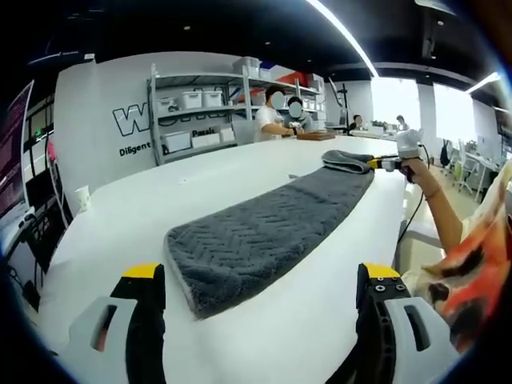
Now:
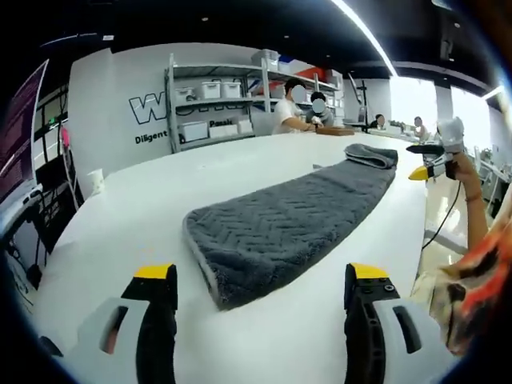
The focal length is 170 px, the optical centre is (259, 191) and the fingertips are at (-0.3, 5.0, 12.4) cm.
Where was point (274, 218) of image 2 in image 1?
[244, 234]
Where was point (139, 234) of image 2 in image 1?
[126, 252]
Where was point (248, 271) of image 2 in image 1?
[218, 285]
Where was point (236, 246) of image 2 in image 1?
[209, 262]
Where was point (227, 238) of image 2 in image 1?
[202, 254]
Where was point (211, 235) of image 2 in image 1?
[188, 252]
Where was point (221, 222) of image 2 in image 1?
[197, 239]
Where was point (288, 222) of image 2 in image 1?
[257, 237]
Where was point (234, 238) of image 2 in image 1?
[208, 254]
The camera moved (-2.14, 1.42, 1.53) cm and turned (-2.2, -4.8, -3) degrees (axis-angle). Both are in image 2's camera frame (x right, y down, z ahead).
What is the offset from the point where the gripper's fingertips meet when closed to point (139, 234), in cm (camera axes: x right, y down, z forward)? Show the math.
In image 1: (126, 252)
Lens distortion: too large to triangulate
Depth by eye ≈ 20.7 cm
Right of the camera ≈ -18.4 cm
Down from the camera ≈ 6.6 cm
From the fingertips = (right, down, depth) - fingertips = (-18.4, 6.6, 20.7) - (-0.3, 5.0, 12.4) = (-18.1, 1.6, 8.3) cm
If I closed now, would that point be between the fingertips? no
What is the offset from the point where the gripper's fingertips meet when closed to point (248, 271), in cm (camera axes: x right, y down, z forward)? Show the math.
In image 1: (218, 285)
Lens distortion: too large to triangulate
Depth by eye ≈ 13.0 cm
Right of the camera ≈ -0.9 cm
Down from the camera ≈ 6.6 cm
From the fingertips = (right, down, depth) - fingertips = (-0.9, 6.6, 13.0) - (-0.3, 5.0, 12.4) = (-0.6, 1.6, 0.6) cm
If I closed now, would that point be between the fingertips? maybe
